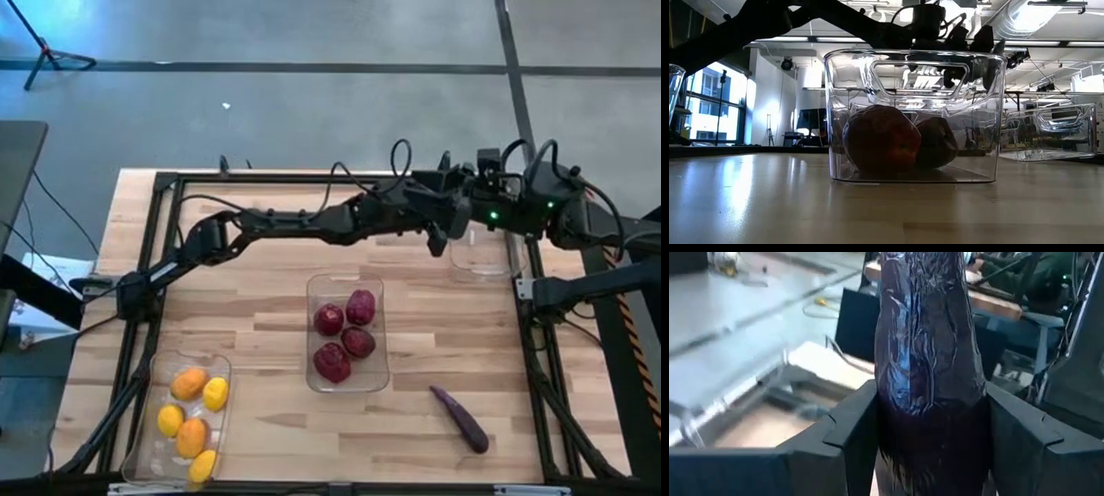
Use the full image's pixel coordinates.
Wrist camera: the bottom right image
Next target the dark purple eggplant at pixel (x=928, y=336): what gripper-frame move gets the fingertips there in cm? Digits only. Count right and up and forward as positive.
-0.3, 2.9, -1.5
